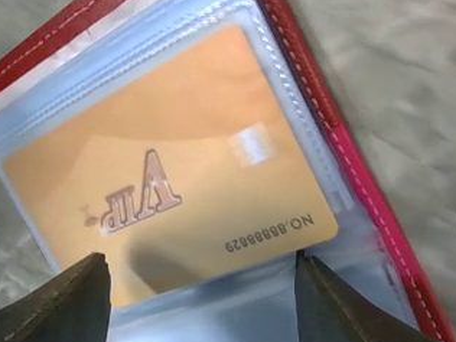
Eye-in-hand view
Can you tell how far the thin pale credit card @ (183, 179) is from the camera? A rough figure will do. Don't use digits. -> fourteen centimetres
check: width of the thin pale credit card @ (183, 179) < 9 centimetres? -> yes
